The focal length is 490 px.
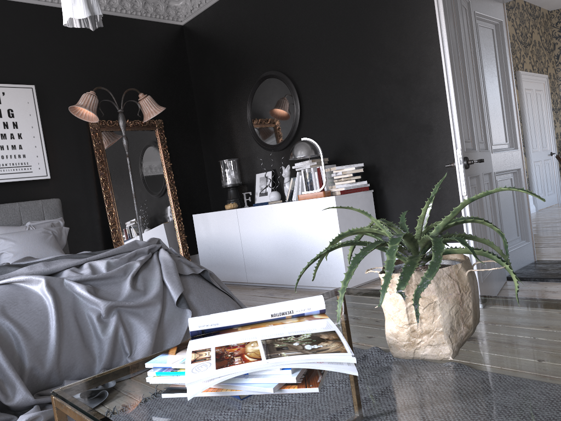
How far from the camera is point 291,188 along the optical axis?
516 cm

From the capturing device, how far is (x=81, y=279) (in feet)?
10.1

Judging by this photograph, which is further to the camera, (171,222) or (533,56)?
(533,56)

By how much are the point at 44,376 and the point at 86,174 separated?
357 cm

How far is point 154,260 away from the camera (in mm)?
3458

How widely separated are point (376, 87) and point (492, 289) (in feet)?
7.24

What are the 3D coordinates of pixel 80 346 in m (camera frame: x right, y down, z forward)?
(-1.18, 0.74, 2.85)

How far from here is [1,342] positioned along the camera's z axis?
2.63 metres

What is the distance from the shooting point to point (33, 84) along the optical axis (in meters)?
5.41

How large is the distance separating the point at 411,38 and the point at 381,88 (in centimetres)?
51

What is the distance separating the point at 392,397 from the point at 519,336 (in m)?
0.40

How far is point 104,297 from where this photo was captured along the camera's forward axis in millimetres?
3073

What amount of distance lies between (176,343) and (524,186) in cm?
334

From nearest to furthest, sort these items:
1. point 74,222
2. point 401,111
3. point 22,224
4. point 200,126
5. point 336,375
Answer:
1. point 336,375
2. point 401,111
3. point 22,224
4. point 74,222
5. point 200,126

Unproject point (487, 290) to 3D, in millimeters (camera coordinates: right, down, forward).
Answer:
(1404, 478, 3288)

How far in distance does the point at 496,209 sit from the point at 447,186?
511mm

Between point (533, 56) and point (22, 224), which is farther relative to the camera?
point (533, 56)

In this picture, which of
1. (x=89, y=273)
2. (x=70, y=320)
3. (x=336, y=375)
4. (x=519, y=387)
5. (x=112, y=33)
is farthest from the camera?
(x=112, y=33)

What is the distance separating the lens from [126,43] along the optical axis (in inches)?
246

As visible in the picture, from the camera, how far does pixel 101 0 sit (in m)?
6.01

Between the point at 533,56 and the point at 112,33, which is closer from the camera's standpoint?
the point at 112,33

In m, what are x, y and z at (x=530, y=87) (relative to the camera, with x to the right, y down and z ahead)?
(4.61, -2.45, 8.98)

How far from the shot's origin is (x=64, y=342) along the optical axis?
280 cm
